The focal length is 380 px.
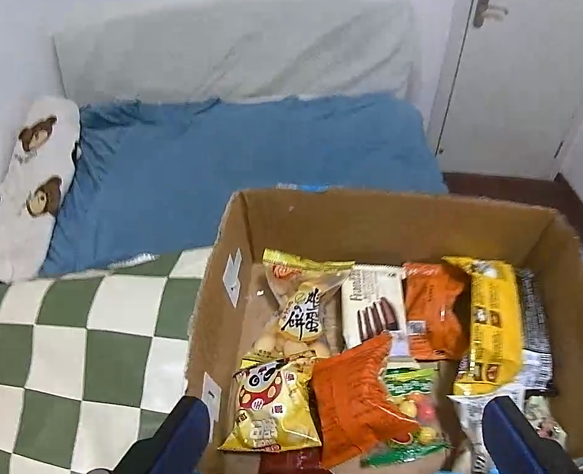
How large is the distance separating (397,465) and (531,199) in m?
1.919

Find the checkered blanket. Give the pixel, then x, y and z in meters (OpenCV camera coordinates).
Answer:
(33,369), at (-0.279, 0.123, 0.315)

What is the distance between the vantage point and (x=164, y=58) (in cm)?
134.8

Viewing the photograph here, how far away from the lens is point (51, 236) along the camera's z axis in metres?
0.942

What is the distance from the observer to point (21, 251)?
85.9cm

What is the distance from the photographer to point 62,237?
0.951 m

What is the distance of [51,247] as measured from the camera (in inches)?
36.42

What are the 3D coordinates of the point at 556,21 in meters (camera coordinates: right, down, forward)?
(1.104, -1.026, 1.183)

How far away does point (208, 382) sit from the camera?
25.9 centimetres

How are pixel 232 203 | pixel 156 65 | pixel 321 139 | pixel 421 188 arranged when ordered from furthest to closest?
pixel 156 65
pixel 321 139
pixel 421 188
pixel 232 203

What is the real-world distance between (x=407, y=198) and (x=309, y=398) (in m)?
0.192

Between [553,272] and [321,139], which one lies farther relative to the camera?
[321,139]

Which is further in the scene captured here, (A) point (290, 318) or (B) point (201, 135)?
(B) point (201, 135)

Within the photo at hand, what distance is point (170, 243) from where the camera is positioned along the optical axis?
0.924m

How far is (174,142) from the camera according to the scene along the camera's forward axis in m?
1.234

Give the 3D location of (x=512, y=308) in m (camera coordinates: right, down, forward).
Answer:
(0.202, 0.061, 0.301)

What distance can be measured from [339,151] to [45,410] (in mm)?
1040

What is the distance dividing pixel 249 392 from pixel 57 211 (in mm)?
1005
